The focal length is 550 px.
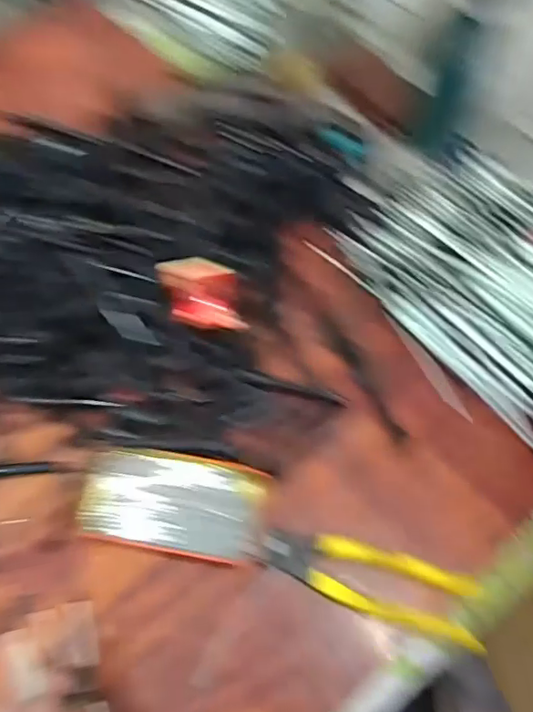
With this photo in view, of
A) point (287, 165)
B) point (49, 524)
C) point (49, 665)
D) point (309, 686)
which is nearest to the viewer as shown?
point (49, 665)

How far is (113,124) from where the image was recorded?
655 mm

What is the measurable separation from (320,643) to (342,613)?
0.027 m

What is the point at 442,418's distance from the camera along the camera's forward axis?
48.0 centimetres

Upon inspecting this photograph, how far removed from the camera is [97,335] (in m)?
0.486

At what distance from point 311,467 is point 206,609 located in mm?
138

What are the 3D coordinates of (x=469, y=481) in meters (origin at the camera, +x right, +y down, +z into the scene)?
(0.171, 0.106, 0.460)

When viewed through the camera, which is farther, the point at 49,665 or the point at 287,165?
the point at 287,165

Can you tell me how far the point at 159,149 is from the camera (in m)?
0.634

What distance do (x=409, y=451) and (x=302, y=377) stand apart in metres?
0.112

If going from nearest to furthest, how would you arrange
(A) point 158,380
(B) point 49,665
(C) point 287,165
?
(B) point 49,665
(A) point 158,380
(C) point 287,165

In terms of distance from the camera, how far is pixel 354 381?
1.642 feet

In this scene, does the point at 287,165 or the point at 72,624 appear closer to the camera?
the point at 72,624

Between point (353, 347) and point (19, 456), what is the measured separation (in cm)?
31.7

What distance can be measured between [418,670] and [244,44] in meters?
0.773

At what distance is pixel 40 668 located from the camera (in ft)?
1.110

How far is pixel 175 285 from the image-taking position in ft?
1.646

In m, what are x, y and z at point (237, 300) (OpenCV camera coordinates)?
(-0.028, -0.053, 0.524)

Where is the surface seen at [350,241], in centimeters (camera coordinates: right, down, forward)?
(8.4, -11.5, 55.9)

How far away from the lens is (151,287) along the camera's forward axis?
49.8 cm

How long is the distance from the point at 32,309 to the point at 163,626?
0.980 feet

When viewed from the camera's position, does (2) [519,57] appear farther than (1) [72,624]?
Yes

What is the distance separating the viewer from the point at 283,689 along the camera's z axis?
0.378m
